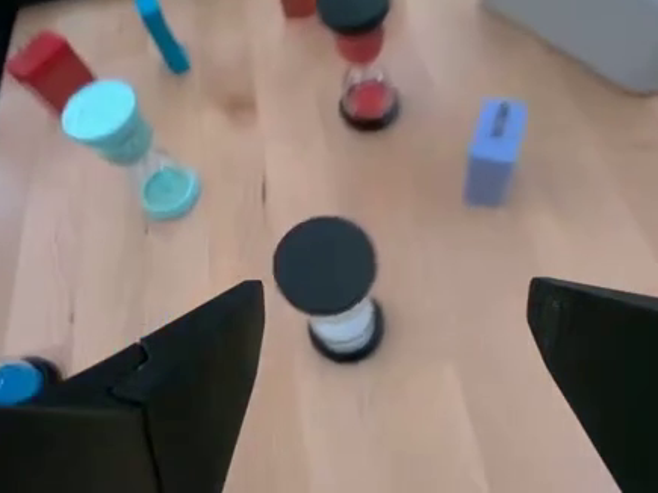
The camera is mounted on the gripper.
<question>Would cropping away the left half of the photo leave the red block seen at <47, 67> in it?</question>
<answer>no</answer>
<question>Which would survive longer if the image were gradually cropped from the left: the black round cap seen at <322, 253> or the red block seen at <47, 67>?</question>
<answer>the black round cap</answer>
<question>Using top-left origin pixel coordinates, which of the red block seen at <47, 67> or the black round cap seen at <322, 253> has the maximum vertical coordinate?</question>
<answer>the black round cap</answer>
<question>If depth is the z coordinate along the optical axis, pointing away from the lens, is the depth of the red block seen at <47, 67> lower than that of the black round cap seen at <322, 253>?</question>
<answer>no</answer>
